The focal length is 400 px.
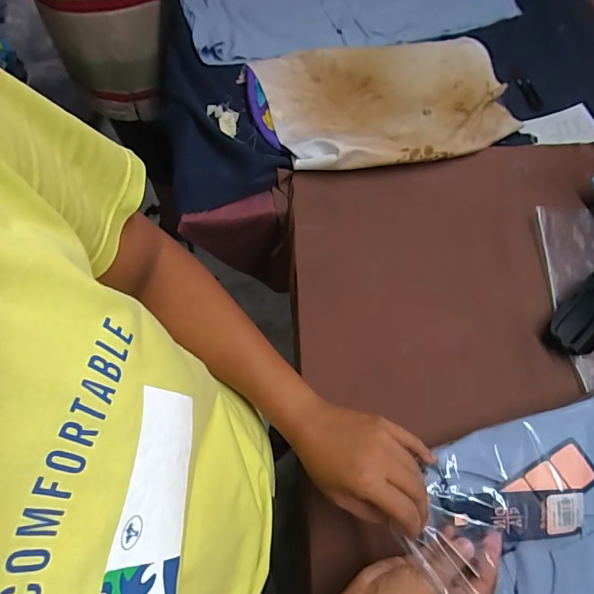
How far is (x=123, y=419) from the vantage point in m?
0.17

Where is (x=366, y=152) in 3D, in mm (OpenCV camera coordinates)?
(94, -194, 540)

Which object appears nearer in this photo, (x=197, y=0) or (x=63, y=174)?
(x=63, y=174)

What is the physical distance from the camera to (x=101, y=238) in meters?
0.26

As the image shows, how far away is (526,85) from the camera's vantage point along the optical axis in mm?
690

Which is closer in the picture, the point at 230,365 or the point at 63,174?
the point at 63,174

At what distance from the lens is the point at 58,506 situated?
0.15 metres

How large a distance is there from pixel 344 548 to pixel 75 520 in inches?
13.60

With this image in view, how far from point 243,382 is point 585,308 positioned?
16.47 inches

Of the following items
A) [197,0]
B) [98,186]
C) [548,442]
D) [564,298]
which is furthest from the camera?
[197,0]

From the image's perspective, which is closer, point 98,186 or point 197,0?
point 98,186

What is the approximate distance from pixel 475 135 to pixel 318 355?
1.298 ft

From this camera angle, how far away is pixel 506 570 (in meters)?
0.36

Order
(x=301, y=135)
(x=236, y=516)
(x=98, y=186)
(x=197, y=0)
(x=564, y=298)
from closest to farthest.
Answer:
(x=98, y=186) → (x=236, y=516) → (x=564, y=298) → (x=301, y=135) → (x=197, y=0)

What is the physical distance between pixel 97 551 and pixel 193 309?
7.78 inches

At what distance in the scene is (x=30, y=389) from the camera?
145 millimetres

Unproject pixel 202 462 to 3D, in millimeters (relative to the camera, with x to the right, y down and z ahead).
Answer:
(-63, 111, 272)

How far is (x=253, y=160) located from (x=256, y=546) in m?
0.46

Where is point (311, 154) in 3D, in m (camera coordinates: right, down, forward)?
(0.021, -0.196, 0.552)

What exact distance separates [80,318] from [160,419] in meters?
0.06

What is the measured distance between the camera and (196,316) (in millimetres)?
341

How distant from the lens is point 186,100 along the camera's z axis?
0.64m

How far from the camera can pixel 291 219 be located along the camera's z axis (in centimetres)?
54.9
